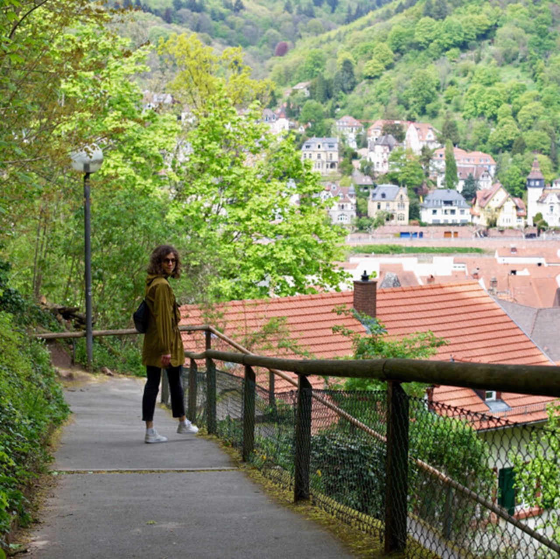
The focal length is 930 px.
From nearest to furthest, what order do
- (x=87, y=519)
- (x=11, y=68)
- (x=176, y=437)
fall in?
1. (x=87, y=519)
2. (x=176, y=437)
3. (x=11, y=68)

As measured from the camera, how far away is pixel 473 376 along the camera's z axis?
9.87 feet

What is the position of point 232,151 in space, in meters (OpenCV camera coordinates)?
(-1.80, -4.91, 35.62)

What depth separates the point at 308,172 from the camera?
35.4 metres

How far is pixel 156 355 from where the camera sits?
721 cm

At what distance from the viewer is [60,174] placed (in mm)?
15047

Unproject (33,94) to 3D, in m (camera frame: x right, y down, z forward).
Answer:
(-3.08, -2.31, 11.63)

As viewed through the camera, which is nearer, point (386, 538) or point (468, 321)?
point (386, 538)

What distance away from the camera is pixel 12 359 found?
7711 mm

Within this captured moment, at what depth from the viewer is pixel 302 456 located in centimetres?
510

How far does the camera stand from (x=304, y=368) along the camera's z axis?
4832 mm

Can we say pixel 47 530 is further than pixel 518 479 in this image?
Yes

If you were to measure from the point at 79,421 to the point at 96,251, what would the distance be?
8417 mm

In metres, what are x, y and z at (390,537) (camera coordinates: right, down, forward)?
(0.46, 1.07, 3.87)

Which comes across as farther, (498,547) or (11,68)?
(11,68)

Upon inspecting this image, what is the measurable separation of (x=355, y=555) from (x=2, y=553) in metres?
1.56

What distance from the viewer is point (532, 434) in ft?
9.37

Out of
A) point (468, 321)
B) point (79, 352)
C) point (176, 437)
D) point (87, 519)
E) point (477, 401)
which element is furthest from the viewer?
point (468, 321)

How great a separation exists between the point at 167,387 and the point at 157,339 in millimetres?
4552

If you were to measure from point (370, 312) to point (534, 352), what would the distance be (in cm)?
442

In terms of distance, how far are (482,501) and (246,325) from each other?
48.1 ft

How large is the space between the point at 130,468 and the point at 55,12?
6.74 metres

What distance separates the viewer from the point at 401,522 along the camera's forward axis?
3.86 metres
